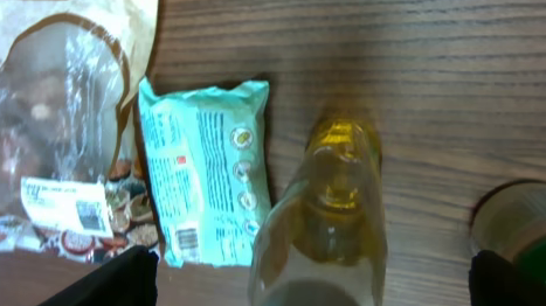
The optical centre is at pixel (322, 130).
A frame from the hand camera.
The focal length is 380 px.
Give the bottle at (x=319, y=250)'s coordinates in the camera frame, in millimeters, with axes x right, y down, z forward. [-1, 34, 106]
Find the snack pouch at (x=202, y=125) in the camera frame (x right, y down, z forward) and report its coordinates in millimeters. [-66, -3, 210]
